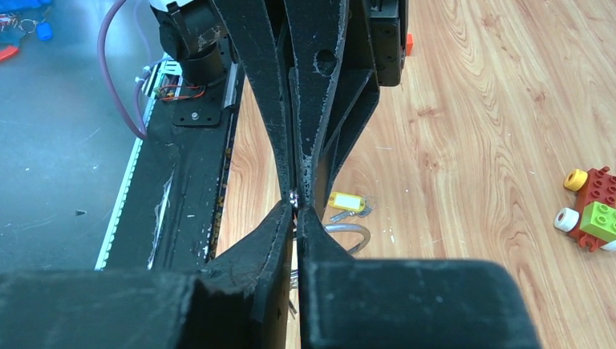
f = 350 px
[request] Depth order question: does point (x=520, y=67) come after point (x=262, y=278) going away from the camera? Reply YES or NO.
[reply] YES
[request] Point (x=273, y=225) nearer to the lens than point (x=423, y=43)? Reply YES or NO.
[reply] YES
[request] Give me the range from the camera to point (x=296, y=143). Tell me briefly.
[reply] 139 millimeters or so.
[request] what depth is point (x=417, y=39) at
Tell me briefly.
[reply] About 594 millimeters from the camera.
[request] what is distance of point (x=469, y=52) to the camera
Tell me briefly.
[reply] Depth: 577 millimeters.
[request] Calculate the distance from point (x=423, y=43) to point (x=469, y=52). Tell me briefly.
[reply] It comes to 77 millimeters.
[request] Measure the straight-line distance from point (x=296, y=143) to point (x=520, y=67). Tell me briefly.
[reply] Around 572 millimeters.
